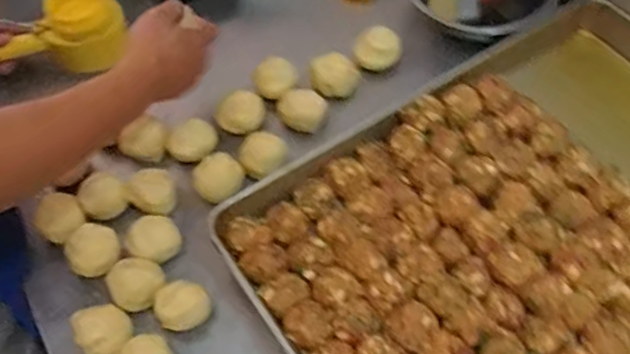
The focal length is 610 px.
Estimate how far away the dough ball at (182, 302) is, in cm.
63.8
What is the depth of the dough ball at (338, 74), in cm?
77.8
